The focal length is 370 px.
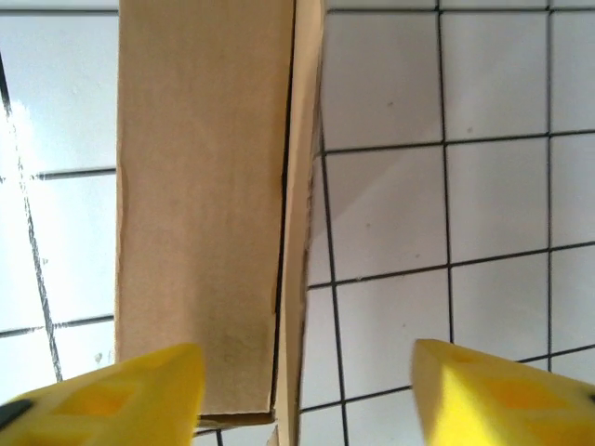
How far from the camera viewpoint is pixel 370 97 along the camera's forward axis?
0.274m

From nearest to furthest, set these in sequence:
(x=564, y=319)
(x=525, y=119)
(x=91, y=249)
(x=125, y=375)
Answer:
(x=125, y=375)
(x=91, y=249)
(x=525, y=119)
(x=564, y=319)

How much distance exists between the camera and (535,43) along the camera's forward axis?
0.974ft

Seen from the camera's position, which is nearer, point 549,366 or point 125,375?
point 125,375

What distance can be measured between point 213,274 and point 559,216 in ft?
1.086

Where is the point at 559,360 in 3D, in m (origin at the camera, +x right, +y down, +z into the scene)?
(0.244, 0.125, 0.338)

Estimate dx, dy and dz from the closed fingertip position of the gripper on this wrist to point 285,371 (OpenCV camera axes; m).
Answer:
(-0.006, 0.013, 0.027)

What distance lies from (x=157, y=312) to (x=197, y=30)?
0.084 m

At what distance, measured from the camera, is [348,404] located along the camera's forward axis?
0.978 ft

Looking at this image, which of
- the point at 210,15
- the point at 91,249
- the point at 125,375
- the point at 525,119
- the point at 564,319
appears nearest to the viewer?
the point at 125,375

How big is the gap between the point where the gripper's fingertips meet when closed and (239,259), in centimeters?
3.7

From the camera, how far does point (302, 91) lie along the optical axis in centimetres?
10.0

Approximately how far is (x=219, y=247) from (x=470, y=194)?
0.253m

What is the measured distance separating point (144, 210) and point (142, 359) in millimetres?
44

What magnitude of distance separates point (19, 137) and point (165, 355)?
0.731ft

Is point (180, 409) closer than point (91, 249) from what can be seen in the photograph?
Yes

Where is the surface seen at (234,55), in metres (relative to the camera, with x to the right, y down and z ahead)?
(-0.018, -0.050, 0.106)

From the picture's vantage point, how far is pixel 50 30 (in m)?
0.226

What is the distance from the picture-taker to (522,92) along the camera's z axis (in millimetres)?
300

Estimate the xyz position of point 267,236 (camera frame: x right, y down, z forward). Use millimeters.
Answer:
(-9, 3, 113)

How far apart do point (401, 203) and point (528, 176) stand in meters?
0.120

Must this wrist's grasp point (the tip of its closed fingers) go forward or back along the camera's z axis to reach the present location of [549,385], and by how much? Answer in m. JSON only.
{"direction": "back", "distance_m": 0.027}

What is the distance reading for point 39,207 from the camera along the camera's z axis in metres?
0.236

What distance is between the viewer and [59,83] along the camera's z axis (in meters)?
0.230

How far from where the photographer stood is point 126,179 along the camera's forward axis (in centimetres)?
10.5

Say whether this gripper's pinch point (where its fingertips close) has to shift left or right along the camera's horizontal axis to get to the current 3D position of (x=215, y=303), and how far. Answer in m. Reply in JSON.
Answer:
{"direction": "left", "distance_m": 0.028}

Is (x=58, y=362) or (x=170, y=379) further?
(x=58, y=362)
